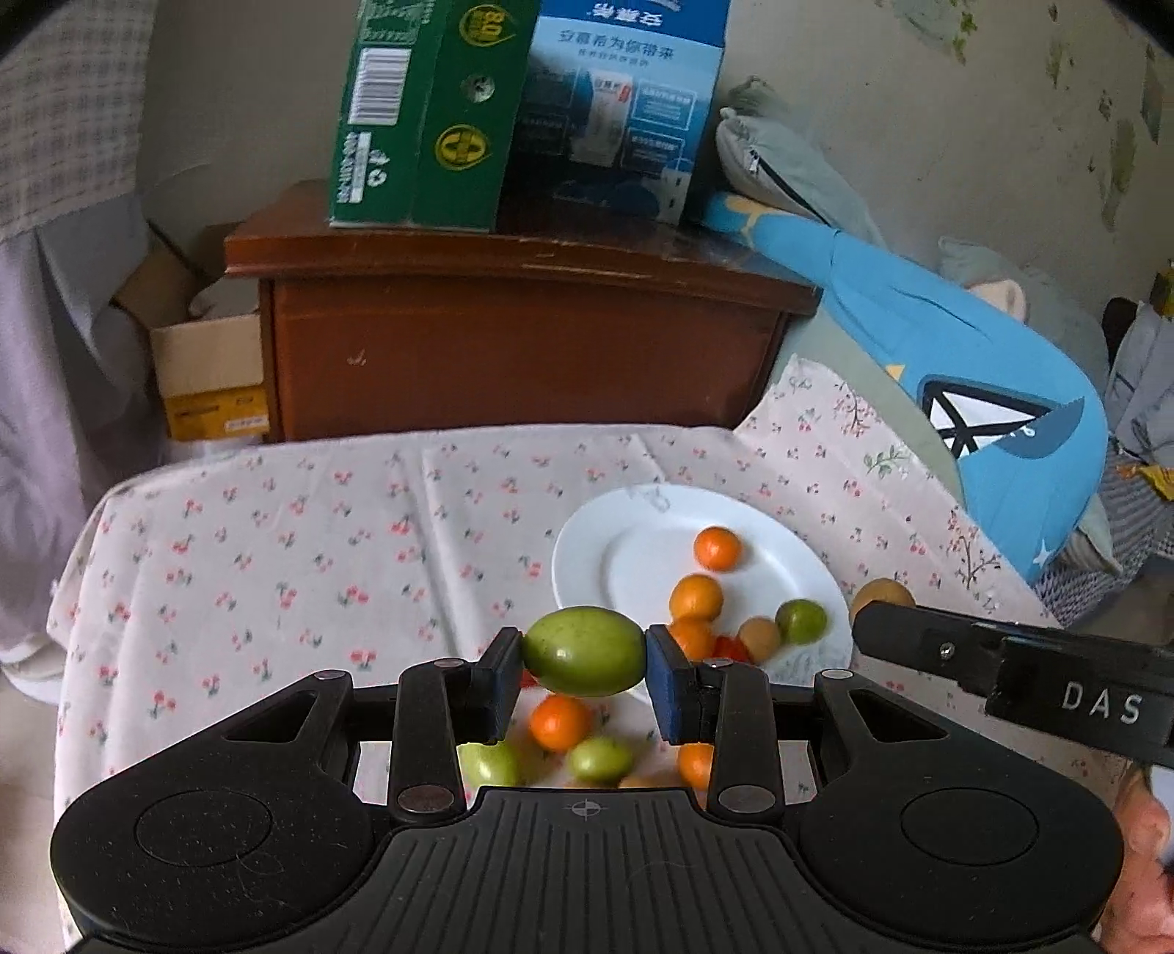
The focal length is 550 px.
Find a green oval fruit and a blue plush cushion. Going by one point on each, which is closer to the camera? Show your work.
Green oval fruit: pixel (585, 650), depth ≈ 14.2 cm
Blue plush cushion: pixel (990, 412), depth ≈ 31.3 cm
Comparison: 14.2 < 31.3
Closer: green oval fruit
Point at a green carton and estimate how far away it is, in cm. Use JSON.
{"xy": [427, 119], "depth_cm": 26.6}
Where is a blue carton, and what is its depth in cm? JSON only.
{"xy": [624, 110], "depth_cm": 48.8}
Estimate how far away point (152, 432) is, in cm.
43.4
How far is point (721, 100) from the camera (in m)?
0.608
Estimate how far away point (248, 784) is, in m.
0.055
